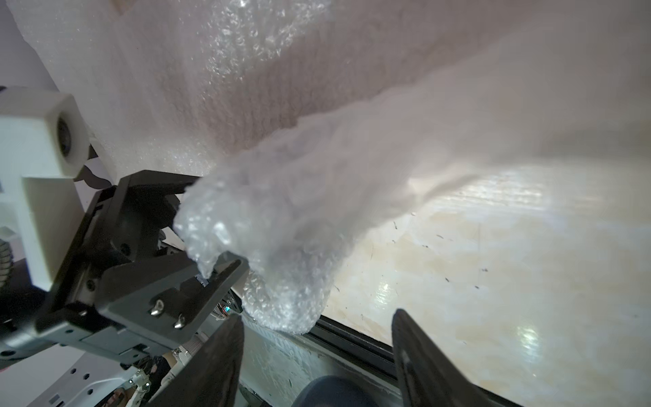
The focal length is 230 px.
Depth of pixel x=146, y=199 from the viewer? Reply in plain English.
Pixel x=146, y=199 appears at a camera distance of 17.6 cm.
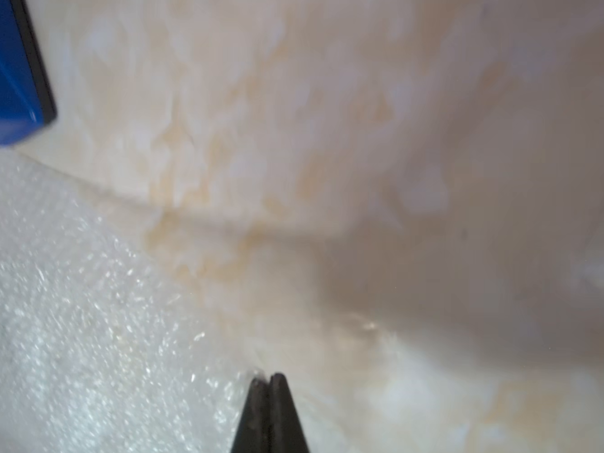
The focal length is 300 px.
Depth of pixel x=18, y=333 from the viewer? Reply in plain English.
Pixel x=18, y=333 appears at a camera distance of 25.6 cm.
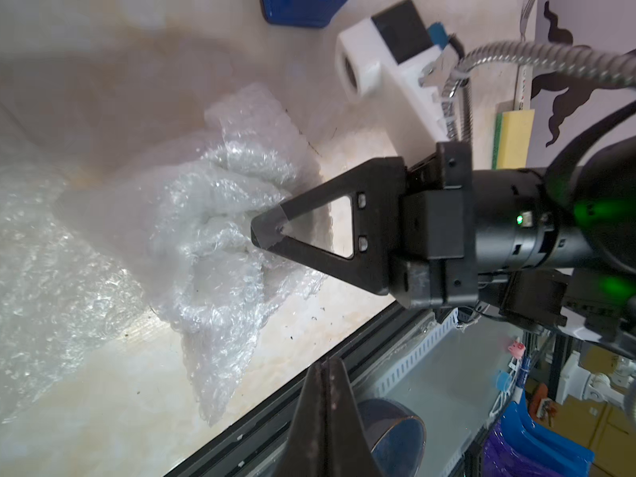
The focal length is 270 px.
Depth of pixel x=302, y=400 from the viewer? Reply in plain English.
Pixel x=302, y=400 appears at a camera distance of 7.7 cm.
